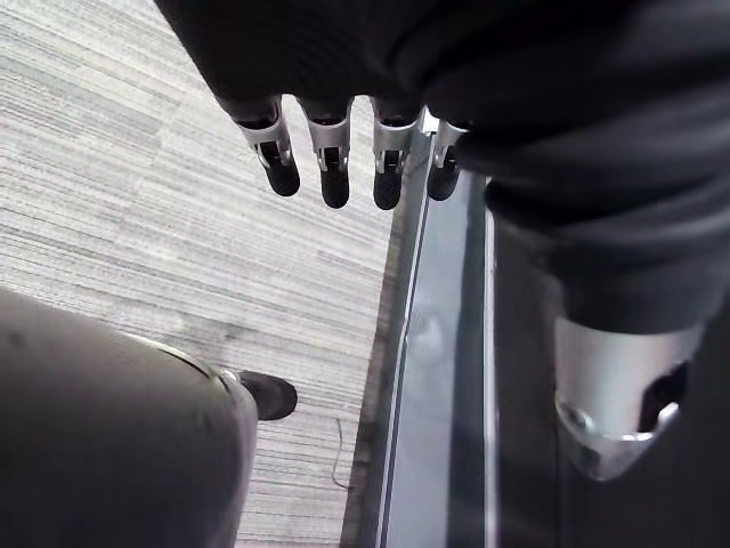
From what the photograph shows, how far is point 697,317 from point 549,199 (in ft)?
0.128

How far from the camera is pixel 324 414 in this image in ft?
1.896

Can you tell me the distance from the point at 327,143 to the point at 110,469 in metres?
0.144

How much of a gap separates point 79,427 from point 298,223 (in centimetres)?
56.9

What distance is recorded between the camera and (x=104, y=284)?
0.498m

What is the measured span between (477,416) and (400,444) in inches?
5.53

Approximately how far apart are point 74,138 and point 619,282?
728 mm

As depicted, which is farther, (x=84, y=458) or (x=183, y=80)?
(x=183, y=80)

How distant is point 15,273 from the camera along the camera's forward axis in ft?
1.502

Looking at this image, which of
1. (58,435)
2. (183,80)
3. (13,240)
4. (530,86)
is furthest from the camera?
(183,80)

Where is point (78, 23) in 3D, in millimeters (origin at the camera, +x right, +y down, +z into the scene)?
(-508, -447, 581)

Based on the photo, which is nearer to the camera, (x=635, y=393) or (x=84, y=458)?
(x=635, y=393)

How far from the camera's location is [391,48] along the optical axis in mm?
63

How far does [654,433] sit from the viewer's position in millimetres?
88

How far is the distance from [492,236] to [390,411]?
381 millimetres

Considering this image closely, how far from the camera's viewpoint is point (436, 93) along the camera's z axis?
0.208 feet

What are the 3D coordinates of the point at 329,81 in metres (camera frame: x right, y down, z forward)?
(-0.010, -0.046, 0.079)

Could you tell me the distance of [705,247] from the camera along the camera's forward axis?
2.39 inches

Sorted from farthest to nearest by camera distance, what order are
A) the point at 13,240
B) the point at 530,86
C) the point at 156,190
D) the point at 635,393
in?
the point at 156,190
the point at 13,240
the point at 635,393
the point at 530,86

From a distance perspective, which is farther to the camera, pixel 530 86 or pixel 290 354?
pixel 290 354

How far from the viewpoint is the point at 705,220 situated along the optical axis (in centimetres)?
5.8

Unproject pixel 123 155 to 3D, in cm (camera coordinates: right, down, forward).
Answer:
(-40.4, -20.8, 55.7)

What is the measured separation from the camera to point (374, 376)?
0.633 metres
